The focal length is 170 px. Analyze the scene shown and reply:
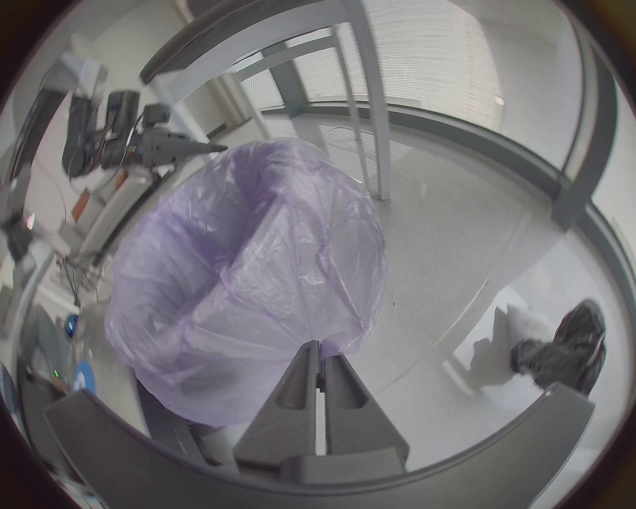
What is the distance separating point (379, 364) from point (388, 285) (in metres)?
0.127

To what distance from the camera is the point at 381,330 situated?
24.5 cm

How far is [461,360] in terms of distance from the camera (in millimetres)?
182

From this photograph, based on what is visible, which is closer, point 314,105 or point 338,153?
point 338,153

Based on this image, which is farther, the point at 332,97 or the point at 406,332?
the point at 332,97

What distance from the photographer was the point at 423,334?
0.222 meters

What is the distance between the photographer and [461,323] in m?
0.208

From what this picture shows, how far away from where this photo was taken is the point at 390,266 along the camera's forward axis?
0.937ft

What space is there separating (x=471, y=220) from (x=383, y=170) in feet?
0.690

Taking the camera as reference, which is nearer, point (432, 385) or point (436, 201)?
point (432, 385)

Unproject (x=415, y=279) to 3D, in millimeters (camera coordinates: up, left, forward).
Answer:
(-40, -166, 264)

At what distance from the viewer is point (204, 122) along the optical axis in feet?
5.569

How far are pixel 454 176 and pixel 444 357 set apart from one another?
16.14 inches

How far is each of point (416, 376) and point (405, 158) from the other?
51.2cm

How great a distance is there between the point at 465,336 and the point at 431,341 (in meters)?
0.058

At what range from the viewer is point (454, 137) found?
386mm

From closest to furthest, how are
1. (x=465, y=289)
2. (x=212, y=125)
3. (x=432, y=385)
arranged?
(x=432, y=385)
(x=465, y=289)
(x=212, y=125)

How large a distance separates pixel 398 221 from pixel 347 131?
0.544 meters

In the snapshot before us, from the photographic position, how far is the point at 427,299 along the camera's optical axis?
0.244 meters

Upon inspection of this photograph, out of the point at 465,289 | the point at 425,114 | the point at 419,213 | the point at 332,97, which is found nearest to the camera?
the point at 465,289

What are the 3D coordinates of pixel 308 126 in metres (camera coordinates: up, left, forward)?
(0.680, 0.045, 0.777)

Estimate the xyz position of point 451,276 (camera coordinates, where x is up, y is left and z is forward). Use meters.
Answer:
(-0.037, -0.230, 0.245)

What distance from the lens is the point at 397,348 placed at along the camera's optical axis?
0.738ft
